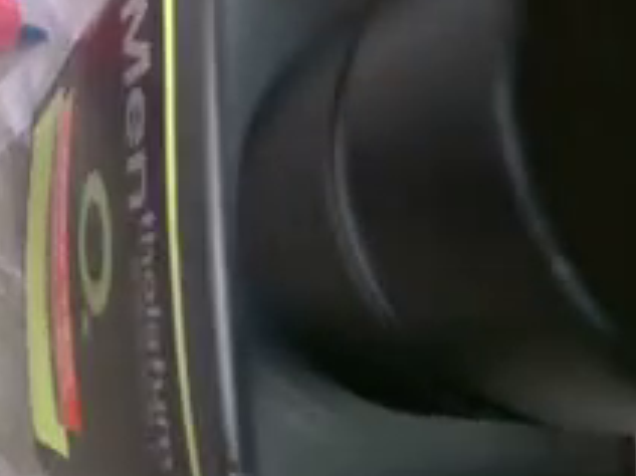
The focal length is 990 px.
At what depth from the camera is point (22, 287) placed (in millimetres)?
156

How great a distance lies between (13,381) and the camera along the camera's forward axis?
0.509 feet

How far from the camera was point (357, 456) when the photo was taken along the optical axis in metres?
0.082

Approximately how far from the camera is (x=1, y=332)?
0.507 ft
